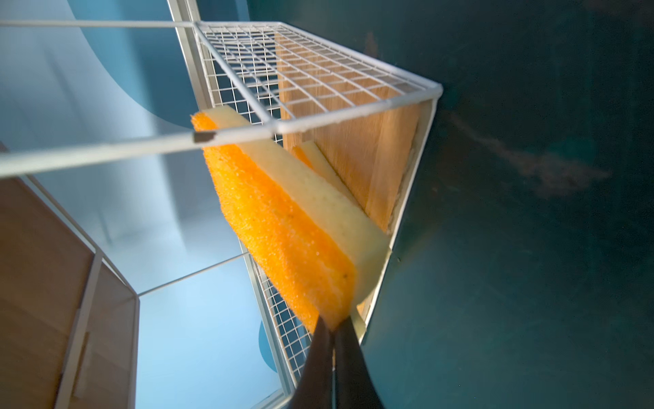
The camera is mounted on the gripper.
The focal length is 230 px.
Operator: What's the range from the camera to the point at <415, 360>? Use a full sentence.
Robot: The image puts the point at <415, 360> at a depth of 18.4 cm.
Operator: What's the range from the camera to the point at <398, 234>? Use a full sentence.
Robot: The image puts the point at <398, 234> at a depth of 16.1 cm.
Operator: What's the range from the camera to the point at <593, 20>? Use a full sentence.
Robot: The image puts the point at <593, 20> at a depth of 6.3 cm.
Operator: What's the range from the camera to the point at <539, 387>? Use a full sentence.
Robot: The image puts the point at <539, 387> at a depth of 10.3 cm.
Operator: What's the range from the camera to the point at <523, 170>? Use a full sentence.
Robot: The image puts the point at <523, 170> at a depth of 8.6 cm.
